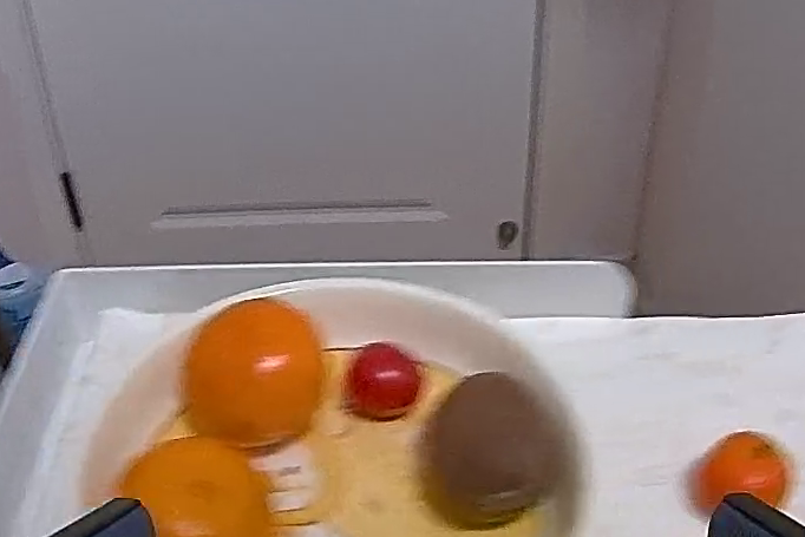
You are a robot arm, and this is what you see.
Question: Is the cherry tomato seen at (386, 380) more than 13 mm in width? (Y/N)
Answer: Y.

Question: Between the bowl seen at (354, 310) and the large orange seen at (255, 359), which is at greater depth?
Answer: bowl

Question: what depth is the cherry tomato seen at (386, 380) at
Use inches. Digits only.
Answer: 14.1

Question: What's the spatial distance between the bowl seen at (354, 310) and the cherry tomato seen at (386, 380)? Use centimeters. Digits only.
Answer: 4.7

